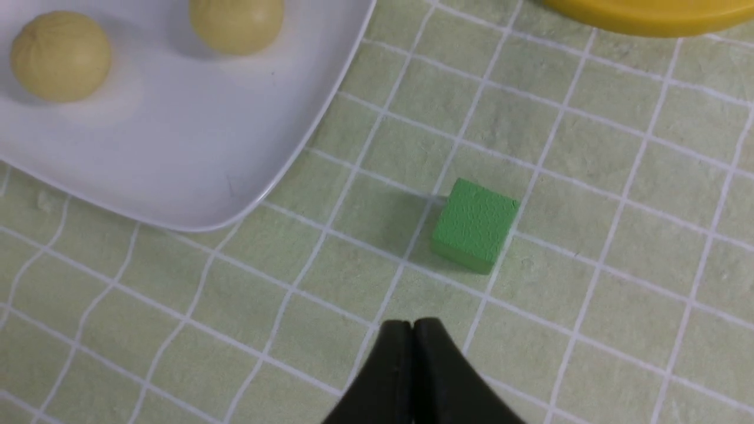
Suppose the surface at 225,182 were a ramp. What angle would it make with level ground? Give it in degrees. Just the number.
13
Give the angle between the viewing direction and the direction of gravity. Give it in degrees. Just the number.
18
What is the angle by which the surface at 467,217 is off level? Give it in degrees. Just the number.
1
